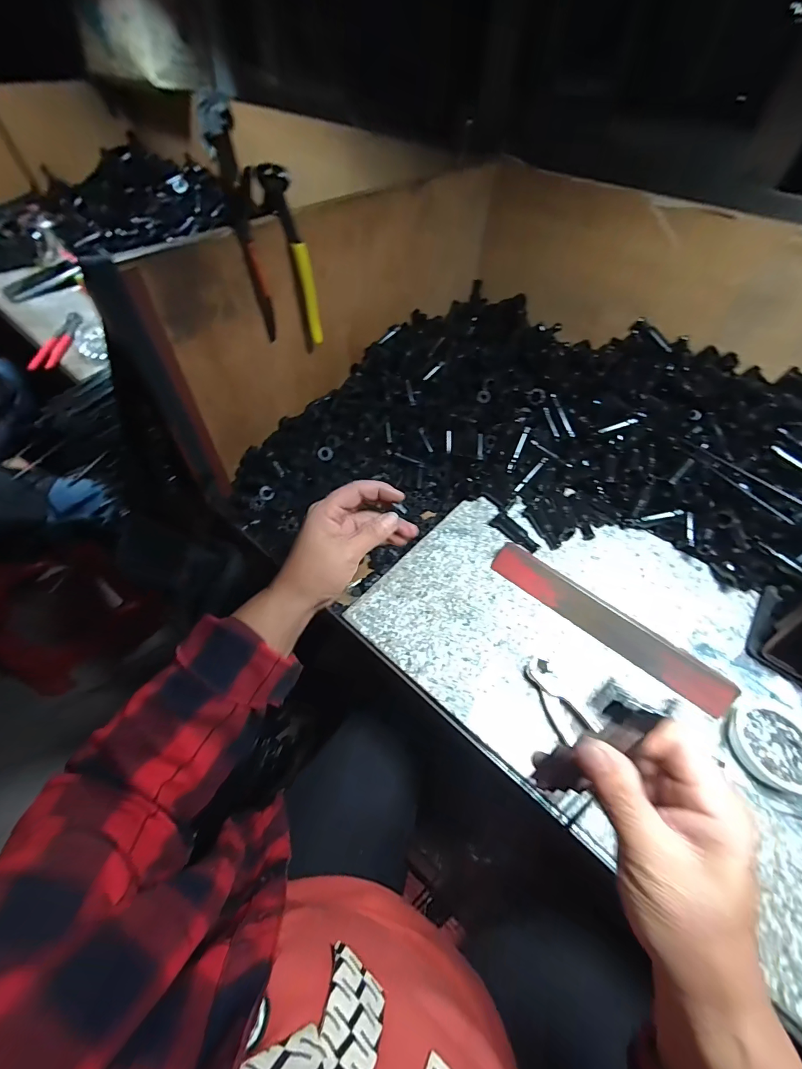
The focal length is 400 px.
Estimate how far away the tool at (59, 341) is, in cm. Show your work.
Edge pixels: (79, 315), (32, 372)
Actual span parallel to the image plane ≈ 14.0 cm
Apparent span = √((79 - 32)² + (372 - 315)²) = 74 px
Depth = focal length × actual span / apparent span = 400 × 14.0 / 74 = 75.7 cm
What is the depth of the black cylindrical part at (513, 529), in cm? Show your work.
Edge pixels: (494, 516), (538, 549)
Actual span parallel to the image plane ≈ 6.9 cm
Apparent span = √((538 - 494)² + (549 - 516)²) = 55 px
Depth = focal length × actual span / apparent span = 400 × 6.9 / 55 = 50.2 cm
